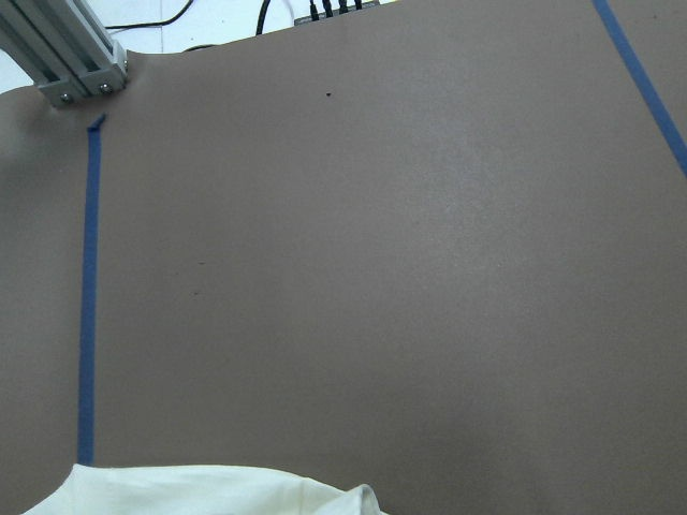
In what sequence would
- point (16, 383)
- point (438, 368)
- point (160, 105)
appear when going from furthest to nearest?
point (160, 105) → point (16, 383) → point (438, 368)

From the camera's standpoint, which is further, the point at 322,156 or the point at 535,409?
the point at 322,156

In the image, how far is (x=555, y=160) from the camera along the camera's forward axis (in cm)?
32.8

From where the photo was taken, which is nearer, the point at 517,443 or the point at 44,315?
the point at 517,443

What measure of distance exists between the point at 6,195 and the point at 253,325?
23.0cm

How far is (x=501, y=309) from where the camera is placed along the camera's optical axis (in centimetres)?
29.3

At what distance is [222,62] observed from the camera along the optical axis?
403 millimetres

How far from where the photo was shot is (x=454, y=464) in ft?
0.863

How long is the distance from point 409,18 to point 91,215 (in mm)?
286

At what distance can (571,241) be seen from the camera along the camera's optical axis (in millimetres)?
304

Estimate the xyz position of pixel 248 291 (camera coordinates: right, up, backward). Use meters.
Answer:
(-0.062, -0.023, -0.319)

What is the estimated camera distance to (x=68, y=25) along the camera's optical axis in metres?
0.340

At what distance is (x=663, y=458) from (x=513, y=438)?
0.074 m

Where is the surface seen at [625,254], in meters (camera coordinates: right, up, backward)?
(0.168, 0.001, -0.297)

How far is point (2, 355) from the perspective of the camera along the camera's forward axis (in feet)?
1.063

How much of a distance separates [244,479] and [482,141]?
260 millimetres

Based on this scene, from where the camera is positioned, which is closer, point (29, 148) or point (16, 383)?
point (16, 383)

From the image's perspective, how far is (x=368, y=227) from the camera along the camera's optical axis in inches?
12.83

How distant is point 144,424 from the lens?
0.294 m

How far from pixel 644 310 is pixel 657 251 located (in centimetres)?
3.9

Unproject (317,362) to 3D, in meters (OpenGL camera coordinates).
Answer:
(-0.016, -0.063, -0.294)

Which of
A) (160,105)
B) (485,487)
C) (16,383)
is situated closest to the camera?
(485,487)

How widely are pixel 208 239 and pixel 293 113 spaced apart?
0.379 feet
